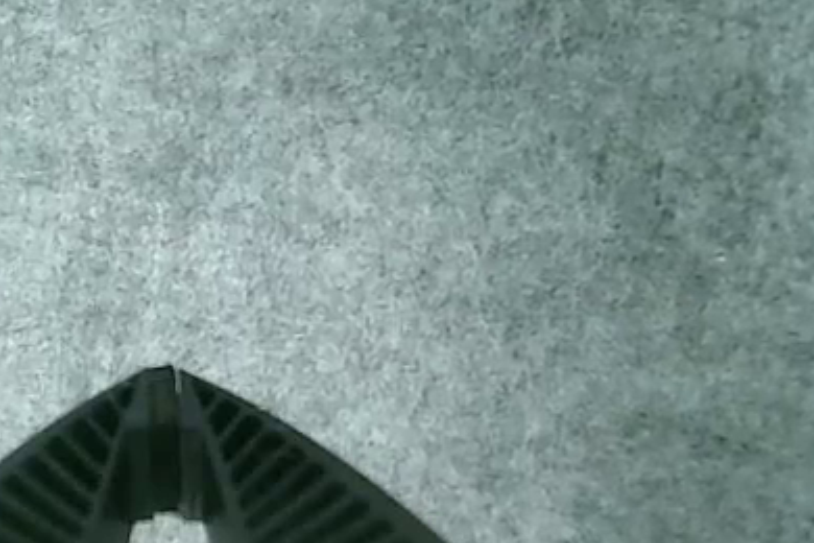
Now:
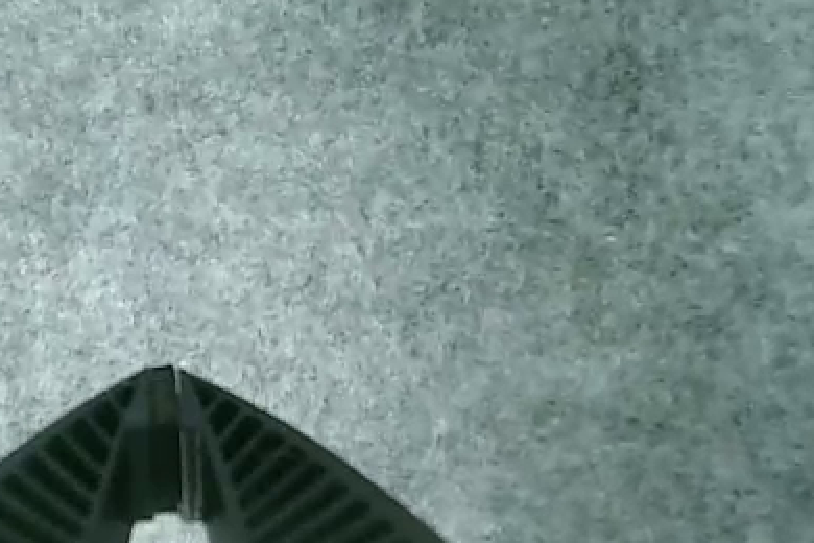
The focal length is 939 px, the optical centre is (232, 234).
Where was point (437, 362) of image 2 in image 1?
[537, 365]
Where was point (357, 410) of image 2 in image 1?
[454, 405]
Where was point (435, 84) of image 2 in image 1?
[566, 93]
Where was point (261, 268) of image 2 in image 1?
[377, 258]
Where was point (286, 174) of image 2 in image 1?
[413, 167]
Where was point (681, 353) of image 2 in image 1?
[774, 378]
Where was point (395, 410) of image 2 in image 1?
[491, 409]
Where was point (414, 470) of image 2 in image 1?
[502, 470]
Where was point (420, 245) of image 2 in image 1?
[535, 249]
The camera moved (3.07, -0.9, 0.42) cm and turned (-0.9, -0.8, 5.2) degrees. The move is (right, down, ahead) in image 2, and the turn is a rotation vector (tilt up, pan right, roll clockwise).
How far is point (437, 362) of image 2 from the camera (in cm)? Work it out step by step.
Match in image 1: (537, 365)
Lens distortion: small
With the camera's turn undone = (537, 365) rotated by (0.9, 0.8, -5.2) degrees = (561, 322)
Shift in x = 561 − 437 = 124 px
Pixels from centre = 561 − 232 = 329 px
Depth = (focal length × move right − pixels from centre × move ahead) / shift = (939 × 3.07 − 329 × 0.42) / 124 = (2882.73 − 138.18) / 124 = 2744.55 / 124 = 22.1 cm
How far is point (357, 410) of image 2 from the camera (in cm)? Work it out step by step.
Match in image 1: (454, 405)
Lens distortion: small
With the camera's turn undone = (454, 405) rotated by (0.9, 0.8, -5.2) degrees = (481, 369)
Shift in x = 481 − 357 = 124 px
Pixels from centre = 481 − 232 = 249 px
Depth = (focal length × move right − pixels from centre × move ahead) / shift = (939 × 3.07 − 249 × 0.42) / 124 = (2882.73 − 104.58) / 124 = 2778.15 / 124 = 22.4 cm
